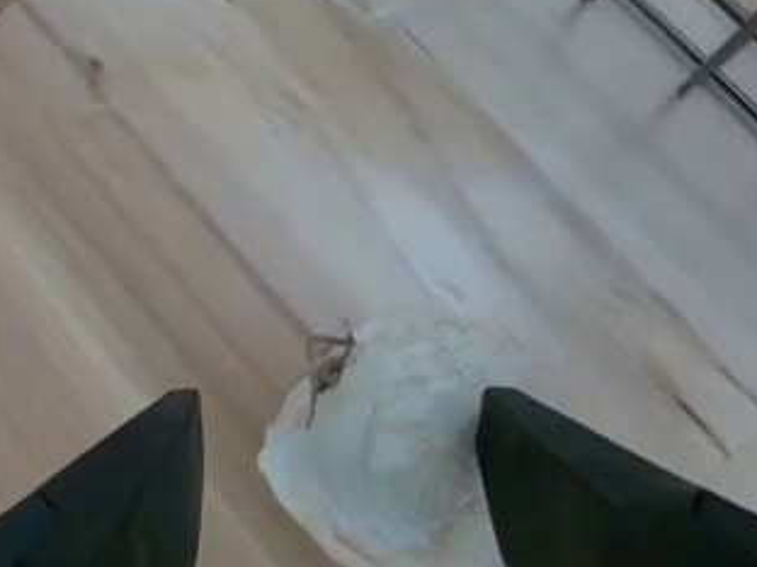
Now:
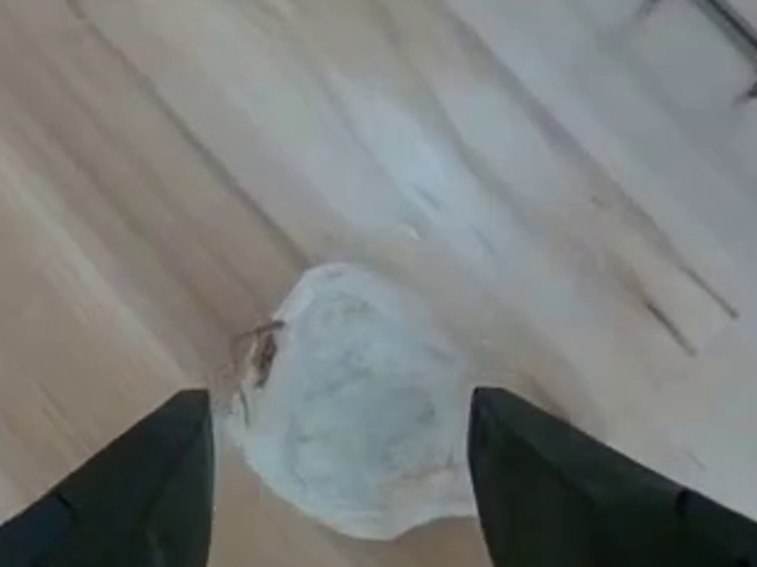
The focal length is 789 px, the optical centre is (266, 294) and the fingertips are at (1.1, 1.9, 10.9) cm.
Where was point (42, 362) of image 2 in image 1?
[44, 446]
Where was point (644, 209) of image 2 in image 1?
[673, 305]
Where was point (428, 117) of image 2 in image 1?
[453, 209]
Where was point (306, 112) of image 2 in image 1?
[327, 199]
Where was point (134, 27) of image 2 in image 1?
[154, 113]
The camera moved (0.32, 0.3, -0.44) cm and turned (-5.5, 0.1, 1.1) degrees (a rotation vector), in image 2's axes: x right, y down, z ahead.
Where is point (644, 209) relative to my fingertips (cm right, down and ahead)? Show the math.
In image 1: (673, 305)
Lens distortion: small
Corrected for the turn = (673, 305) rotated by (5.5, -0.1, -1.1) degrees = (672, 221)
Shift in x = 672 - 644 = 28 px
Pixels from centre = 672 - 266 = 406 px
Depth = (focal length * move right - pixels from centre * move ahead) / shift = (789 * 0.32 - 406 * (-0.44)) / 28 = (252.48 - (-178.64)) / 28 = 431.12 / 28 = 15.4 cm
Right of the camera = (x - centre x) * depth / focal length = (644 - 266) * 15.4 / 789 = 7.4 cm
Down from the camera = (y - centre y) * depth / focal length = (209 - 294) * 15.4 / 789 = -1.7 cm
Offset = (right, down, depth) - fingertips = (7.4, -1.7, 15.4) - (1.1, 1.9, 10.9) = (6.3, -3.6, 4.5) cm
Would closing now pinch that exact spot? no
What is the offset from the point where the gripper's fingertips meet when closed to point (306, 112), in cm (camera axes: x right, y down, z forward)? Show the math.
In image 1: (327, 199)
Lens distortion: small
Corrected for the turn = (327, 199) rotated by (5.5, -0.1, -1.1) degrees = (324, 120)
Shift in x = 324 - 306 = 18 px
Pixels from centre = 324 - 266 = 58 px
Depth = (focal length * move right - pixels from centre * move ahead) / shift = (789 * 0.32 - 58 * (-0.44)) / 18 = (252.48 - (-25.52)) / 18 = 278 / 18 = 15.4 cm
Right of the camera = (x - centre x) * depth / focal length = (306 - 266) * 15.4 / 789 = 0.8 cm
Down from the camera = (y - centre y) * depth / focal length = (112 - 294) * 15.4 / 789 = -3.6 cm
Offset = (right, down, depth) - fingertips = (0.8, -3.6, 15.4) - (1.1, 1.9, 10.9) = (-0.3, -5.5, 4.5) cm
Would closing now pinch that exact spot? no
